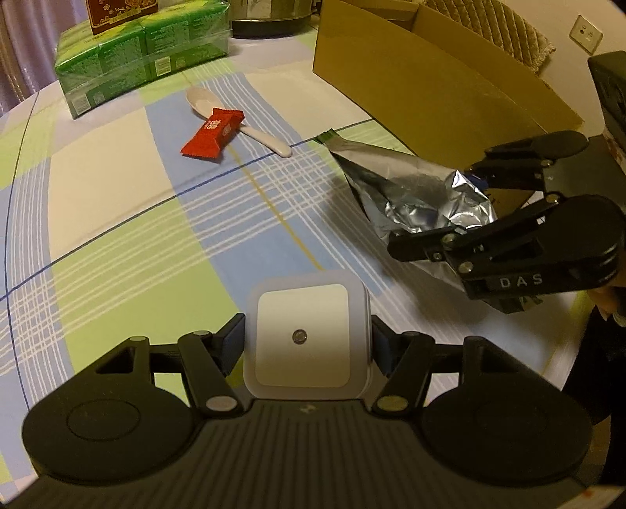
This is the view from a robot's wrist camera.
Question: Say the depth of the spot at pixel x=246, y=12. No need to be exact.
Answer: The depth is 382 millimeters.

Question: What's the distance between the spot at pixel x=246, y=12 and the spot at pixel x=183, y=160? No need to be exact.
Answer: Roughly 350 millimeters in a straight line.

Question: What's the depth of the spot at pixel x=394, y=32 in this frame? No need to be exact.
Answer: Roughly 232 millimeters from the viewpoint.

Question: Less than 100 millimeters from the camera: is that where the spot at pixel x=183, y=160 is?
Answer: Nope

